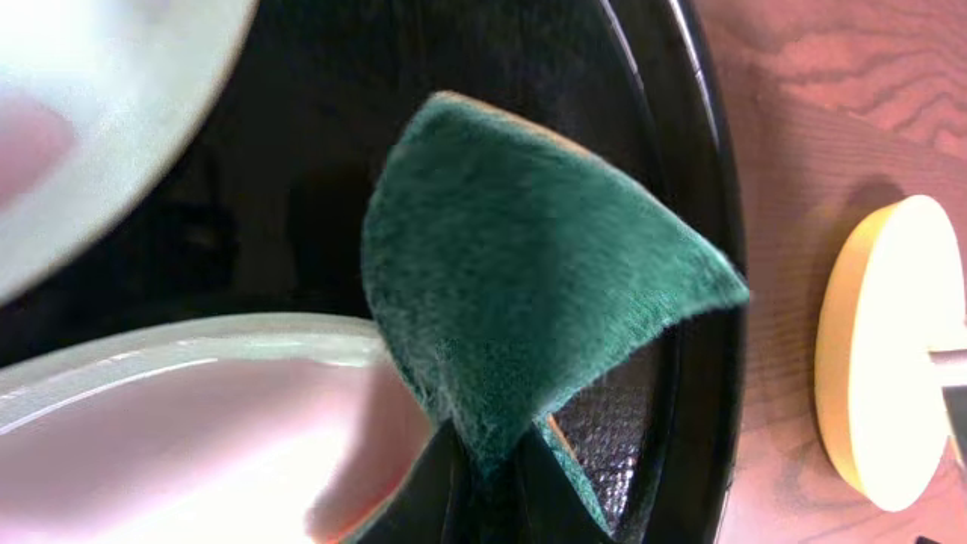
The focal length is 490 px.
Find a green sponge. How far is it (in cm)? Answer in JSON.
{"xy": [528, 287], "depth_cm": 8.8}
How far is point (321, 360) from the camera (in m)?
0.115
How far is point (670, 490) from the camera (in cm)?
18.2
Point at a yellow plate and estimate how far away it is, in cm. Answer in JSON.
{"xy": [892, 348], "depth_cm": 30.6}
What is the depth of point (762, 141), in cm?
22.6
